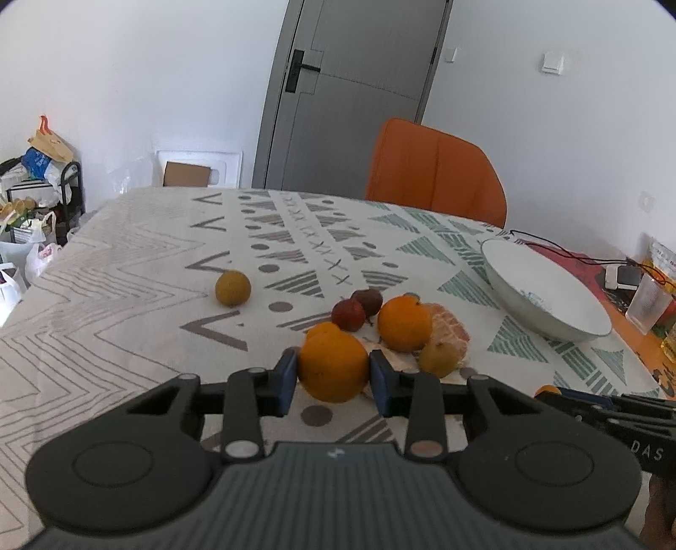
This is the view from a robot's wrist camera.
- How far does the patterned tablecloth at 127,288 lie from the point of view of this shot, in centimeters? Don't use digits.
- Twenty-one centimetres
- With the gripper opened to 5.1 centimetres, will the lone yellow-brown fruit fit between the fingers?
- Yes
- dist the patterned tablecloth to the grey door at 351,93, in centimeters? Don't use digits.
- One hundred sixty centimetres
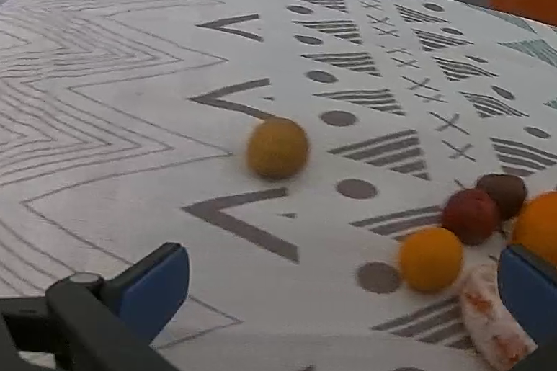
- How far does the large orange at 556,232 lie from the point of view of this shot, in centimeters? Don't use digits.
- Twenty-one centimetres
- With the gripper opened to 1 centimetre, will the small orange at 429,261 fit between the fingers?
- No
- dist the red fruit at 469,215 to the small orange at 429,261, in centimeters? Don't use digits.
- Four centimetres
